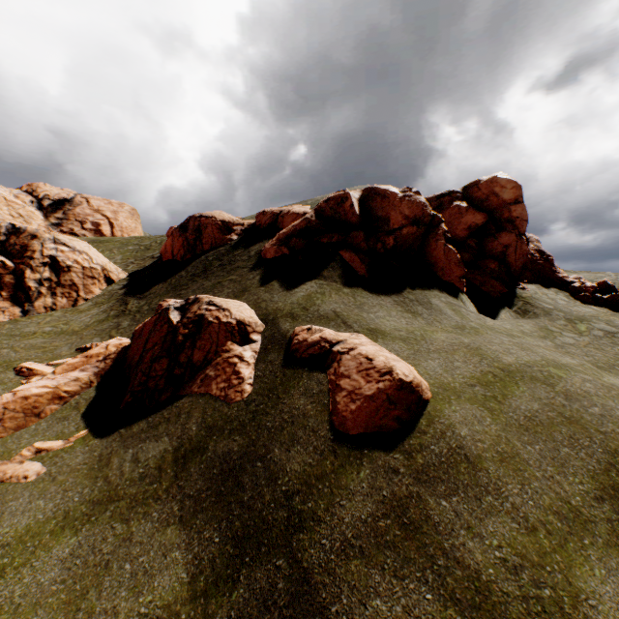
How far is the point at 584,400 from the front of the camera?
9273mm

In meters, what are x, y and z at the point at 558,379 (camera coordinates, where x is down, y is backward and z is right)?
(2.31, -10.20, 8.20)

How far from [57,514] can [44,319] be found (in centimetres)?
1463

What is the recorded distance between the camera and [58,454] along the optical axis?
30.6 ft

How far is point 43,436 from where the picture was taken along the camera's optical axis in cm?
1001

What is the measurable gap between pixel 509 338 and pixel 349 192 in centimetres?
1071

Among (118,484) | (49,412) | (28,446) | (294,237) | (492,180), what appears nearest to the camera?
(118,484)

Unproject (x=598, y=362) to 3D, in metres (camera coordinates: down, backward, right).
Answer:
(2.29, -13.45, 12.54)

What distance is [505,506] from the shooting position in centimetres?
640

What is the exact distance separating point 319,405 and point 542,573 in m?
5.36

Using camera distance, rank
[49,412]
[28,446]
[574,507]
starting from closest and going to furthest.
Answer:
[574,507], [28,446], [49,412]

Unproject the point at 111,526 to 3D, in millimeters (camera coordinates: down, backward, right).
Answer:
(5130, -7312, -4673)

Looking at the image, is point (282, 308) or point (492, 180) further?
point (492, 180)

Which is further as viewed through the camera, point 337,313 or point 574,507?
point 337,313

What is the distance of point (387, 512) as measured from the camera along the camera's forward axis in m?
6.28

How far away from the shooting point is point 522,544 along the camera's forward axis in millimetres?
5902

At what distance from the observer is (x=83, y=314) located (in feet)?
61.6

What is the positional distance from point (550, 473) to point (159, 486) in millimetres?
9529

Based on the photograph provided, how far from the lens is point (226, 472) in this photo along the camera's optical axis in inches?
307

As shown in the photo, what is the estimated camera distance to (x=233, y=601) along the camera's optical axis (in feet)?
18.7

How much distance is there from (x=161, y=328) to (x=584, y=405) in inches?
565

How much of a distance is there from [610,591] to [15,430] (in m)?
15.8

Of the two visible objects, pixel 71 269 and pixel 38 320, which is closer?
pixel 38 320
